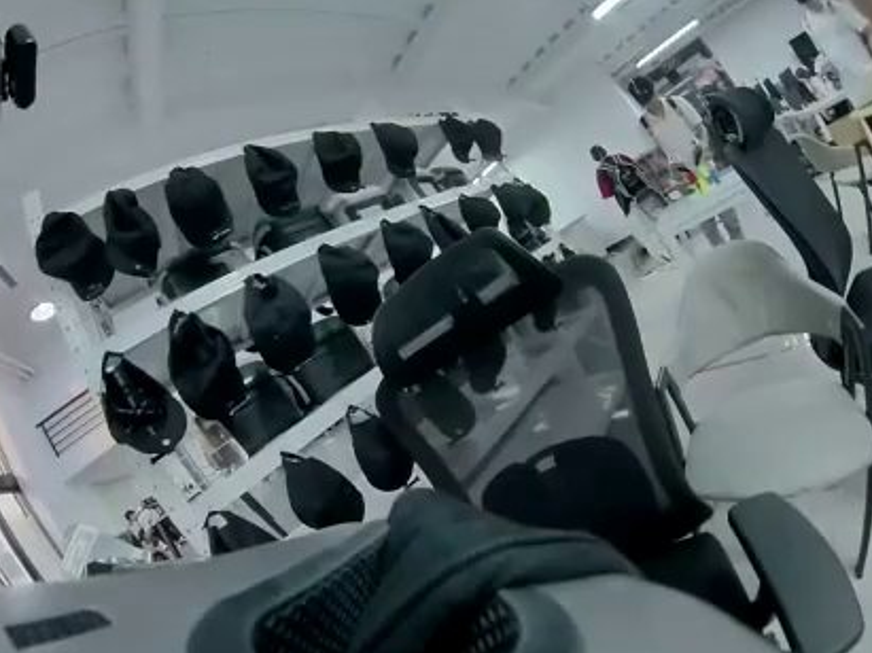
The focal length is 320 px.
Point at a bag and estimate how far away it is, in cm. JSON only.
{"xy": [321, 497], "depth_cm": 64.5}
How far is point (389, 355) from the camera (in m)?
0.611
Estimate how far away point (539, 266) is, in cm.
45.4
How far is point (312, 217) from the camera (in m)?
1.126
